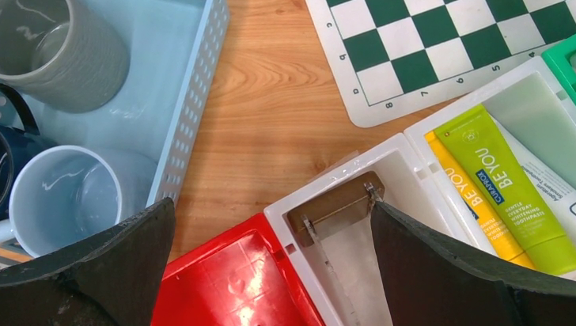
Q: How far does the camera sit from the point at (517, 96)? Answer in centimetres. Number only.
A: 29.0
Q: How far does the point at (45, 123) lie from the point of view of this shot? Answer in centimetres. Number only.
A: 33.9
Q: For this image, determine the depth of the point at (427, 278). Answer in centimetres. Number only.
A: 9.6
